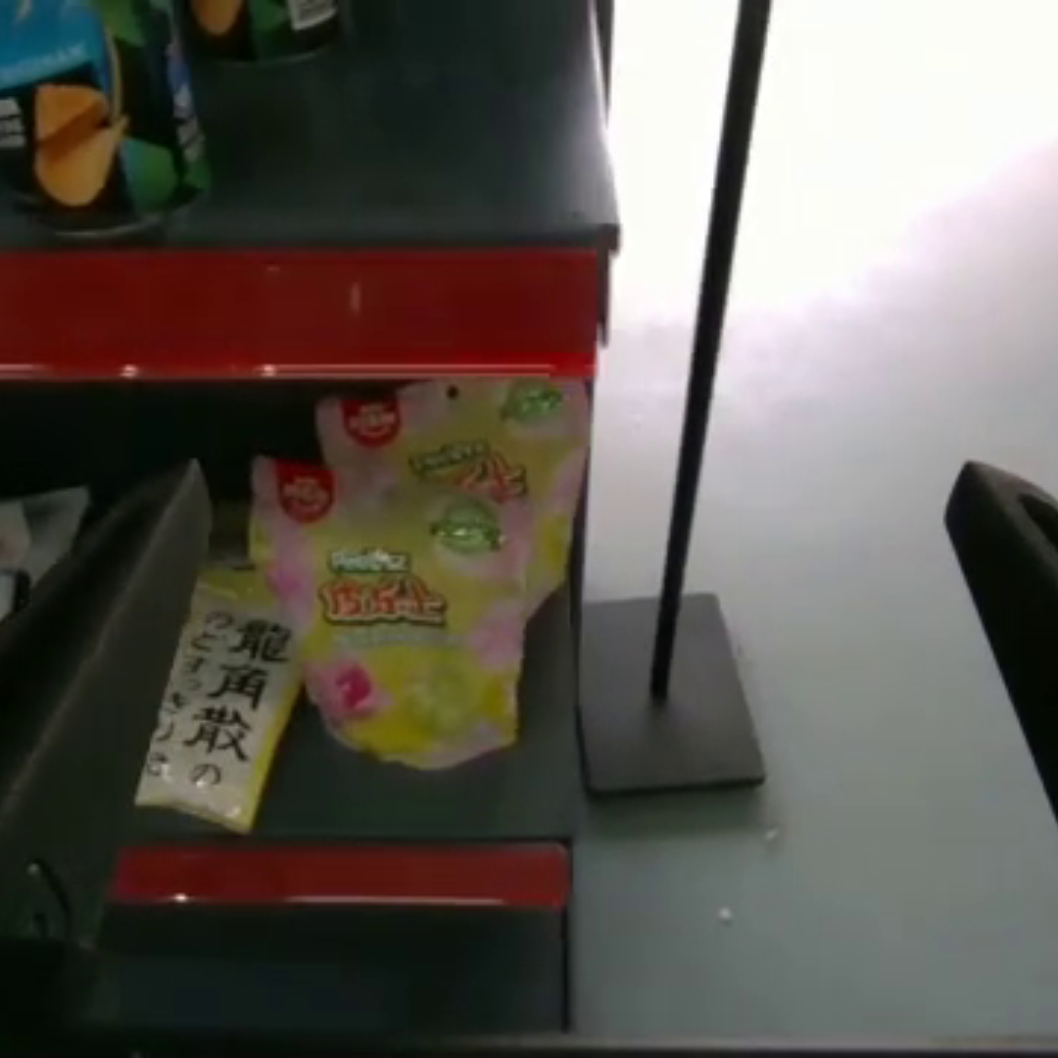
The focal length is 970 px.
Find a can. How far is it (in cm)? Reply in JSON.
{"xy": [69, 63], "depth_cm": 26.8}
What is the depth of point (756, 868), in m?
1.15
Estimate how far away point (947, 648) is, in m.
1.34
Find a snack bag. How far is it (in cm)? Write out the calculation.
Pixel: (395, 562)
Edge pixels: (284, 608), (521, 631)
Span in the image = sqrt((521 - 284)^2 + (631 - 608)^2) = 238 px
True span: about 14.7 cm
Distance = focal length * true span / span in the image = 970 * 14.7 / 238 = 59.9 cm
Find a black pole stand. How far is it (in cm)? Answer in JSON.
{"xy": [668, 736], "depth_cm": 120.7}
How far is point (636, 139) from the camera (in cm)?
220.9
